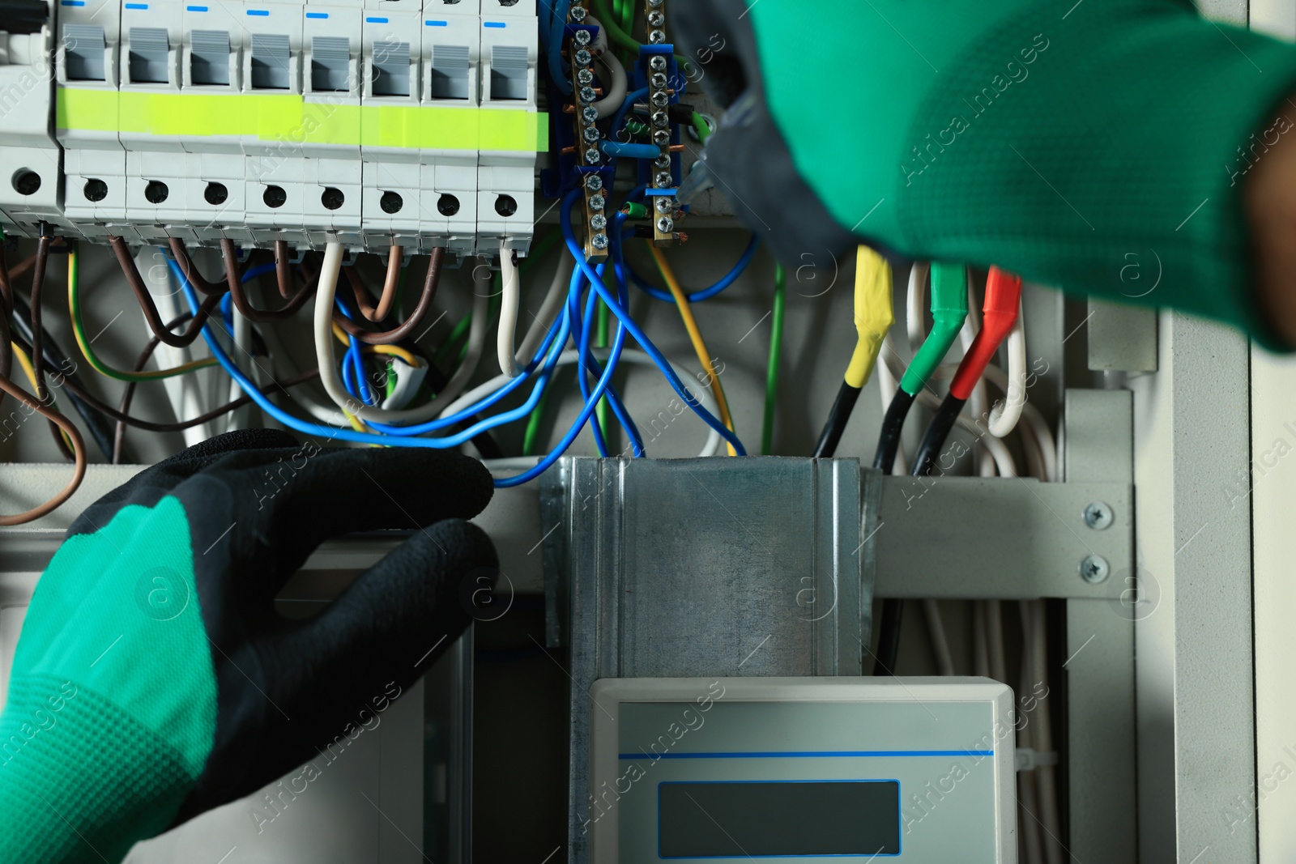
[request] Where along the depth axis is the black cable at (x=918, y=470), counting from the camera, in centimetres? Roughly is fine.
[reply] ~35 cm
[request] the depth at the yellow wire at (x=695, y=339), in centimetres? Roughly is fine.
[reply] ~36 cm
